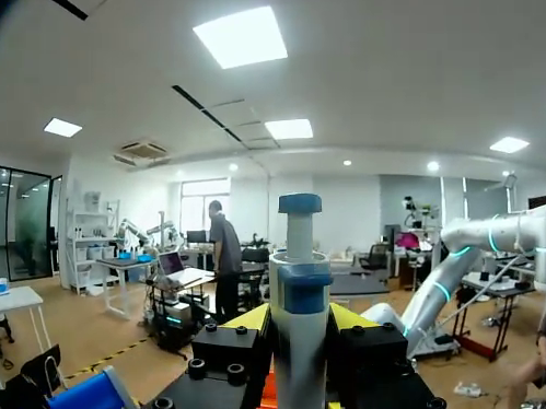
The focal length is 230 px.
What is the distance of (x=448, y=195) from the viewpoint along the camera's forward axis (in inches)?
181.05

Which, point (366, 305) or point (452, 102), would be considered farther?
point (366, 305)

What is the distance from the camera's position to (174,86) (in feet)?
6.624

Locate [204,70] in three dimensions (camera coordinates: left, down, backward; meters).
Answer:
(0.666, -1.244, -1.836)

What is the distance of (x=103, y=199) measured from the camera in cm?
390.5

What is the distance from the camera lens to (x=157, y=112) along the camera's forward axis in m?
2.495

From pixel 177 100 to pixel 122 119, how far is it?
977 mm

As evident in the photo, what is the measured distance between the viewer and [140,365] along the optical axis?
1.464 m

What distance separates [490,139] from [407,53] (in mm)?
2540

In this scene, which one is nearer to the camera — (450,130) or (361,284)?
(361,284)

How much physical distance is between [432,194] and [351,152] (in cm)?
276.3

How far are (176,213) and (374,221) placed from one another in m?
4.956

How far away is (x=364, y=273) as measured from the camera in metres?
2.267

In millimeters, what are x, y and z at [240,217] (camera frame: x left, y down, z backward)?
(779, 294, -5475)

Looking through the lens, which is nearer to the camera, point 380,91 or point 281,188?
point 380,91

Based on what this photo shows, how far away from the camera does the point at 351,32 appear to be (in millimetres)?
1312

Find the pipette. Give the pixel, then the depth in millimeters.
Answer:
(299, 360), 74 millimeters

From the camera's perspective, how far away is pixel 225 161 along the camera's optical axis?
4354 millimetres
